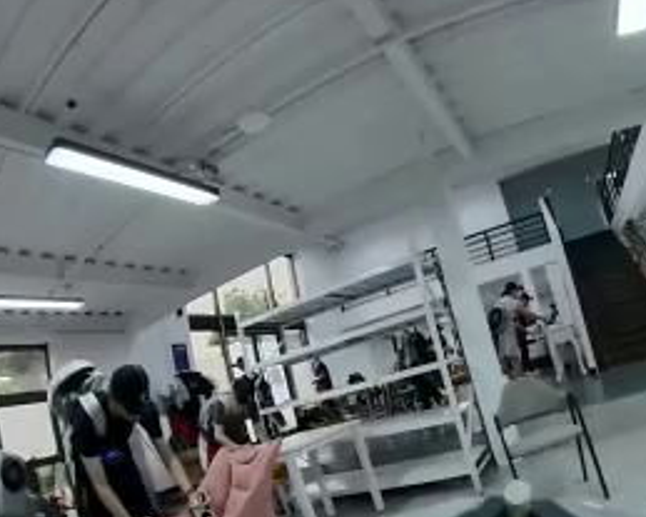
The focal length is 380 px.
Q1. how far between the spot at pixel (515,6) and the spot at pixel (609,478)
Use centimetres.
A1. 317.3 centimetres

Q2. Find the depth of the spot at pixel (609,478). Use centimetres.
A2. 166.0 centimetres or so.

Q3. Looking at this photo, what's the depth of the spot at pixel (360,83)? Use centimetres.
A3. 273.3 centimetres, roughly.

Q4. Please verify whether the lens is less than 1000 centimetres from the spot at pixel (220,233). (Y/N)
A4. Y.

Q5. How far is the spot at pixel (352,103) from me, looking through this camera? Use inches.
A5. Estimated at 115.9 inches.

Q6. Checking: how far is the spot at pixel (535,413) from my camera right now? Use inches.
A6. Maybe 75.0 inches.

